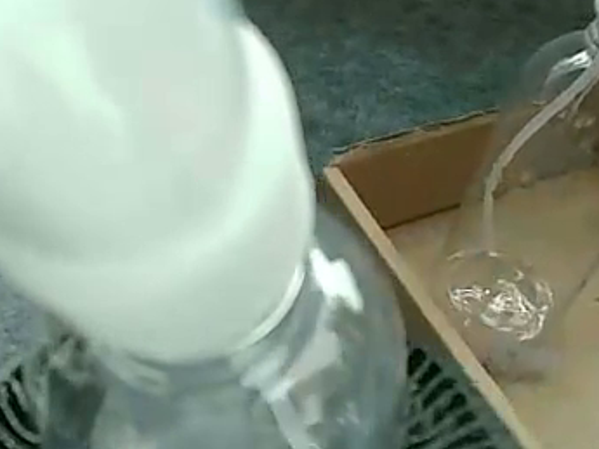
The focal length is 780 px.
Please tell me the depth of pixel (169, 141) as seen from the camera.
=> Somewhere near 2.5 inches.
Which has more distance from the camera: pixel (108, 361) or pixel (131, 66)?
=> Pixel (108, 361) is further.
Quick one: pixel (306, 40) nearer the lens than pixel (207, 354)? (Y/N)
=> N.
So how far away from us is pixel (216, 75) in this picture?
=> 2.6 inches or so.
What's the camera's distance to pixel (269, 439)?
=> About 3.6 inches from the camera.
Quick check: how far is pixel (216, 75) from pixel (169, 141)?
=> Looks like 0.3 inches.
